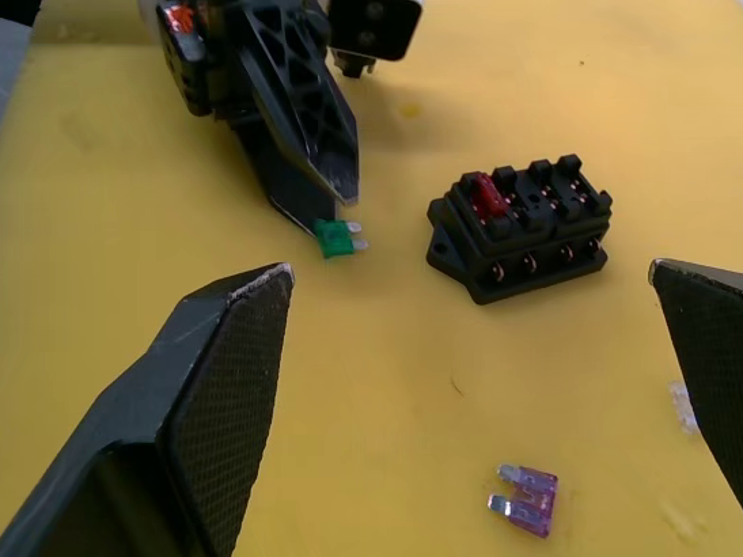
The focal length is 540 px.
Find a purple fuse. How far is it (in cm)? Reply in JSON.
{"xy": [527, 510], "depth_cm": 15.8}
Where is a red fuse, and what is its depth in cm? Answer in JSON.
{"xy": [488, 201], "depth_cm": 19.9}
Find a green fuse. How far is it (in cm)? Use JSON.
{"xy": [332, 232], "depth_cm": 21.1}
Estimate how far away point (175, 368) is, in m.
0.063
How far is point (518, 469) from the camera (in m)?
0.166
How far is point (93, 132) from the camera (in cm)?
23.2
